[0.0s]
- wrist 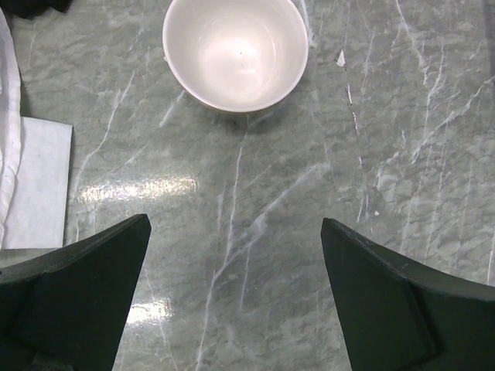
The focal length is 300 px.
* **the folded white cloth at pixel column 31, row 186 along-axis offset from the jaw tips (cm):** 7.6
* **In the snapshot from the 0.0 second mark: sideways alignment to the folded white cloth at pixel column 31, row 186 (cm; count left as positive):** +17.4
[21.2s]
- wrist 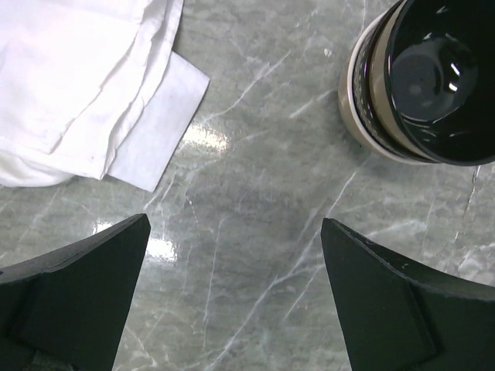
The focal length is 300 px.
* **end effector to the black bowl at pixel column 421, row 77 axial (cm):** 11.3
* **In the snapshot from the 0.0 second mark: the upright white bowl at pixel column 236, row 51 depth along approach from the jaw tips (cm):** 20.3
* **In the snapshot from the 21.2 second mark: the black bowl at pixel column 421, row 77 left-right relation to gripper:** right
